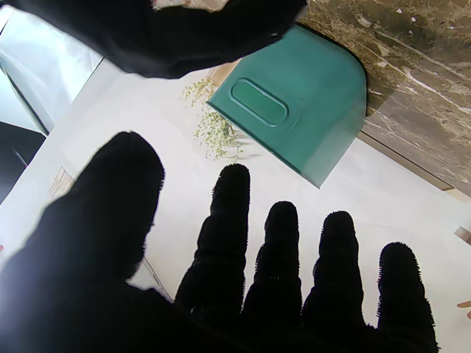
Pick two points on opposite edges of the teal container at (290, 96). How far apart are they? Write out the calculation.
Actual size: about 14.3 cm
Opposite edges: (263, 145), (339, 46)
Size in pixels = sqrt((339 - 263)^2 + (145 - 46)^2) = 125 px
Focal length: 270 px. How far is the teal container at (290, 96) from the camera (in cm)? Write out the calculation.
Distance from the camera = focal length * actual size / size in pixels = 270 * 14.3 / 125 = 30.9 cm
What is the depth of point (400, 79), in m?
0.284
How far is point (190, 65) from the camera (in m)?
0.155
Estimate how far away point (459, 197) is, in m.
0.531
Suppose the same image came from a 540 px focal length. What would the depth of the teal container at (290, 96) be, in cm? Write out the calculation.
Distance from the camera = focal length * actual size / size in pixels = 540 * 14.3 / 125 = 61.8 cm
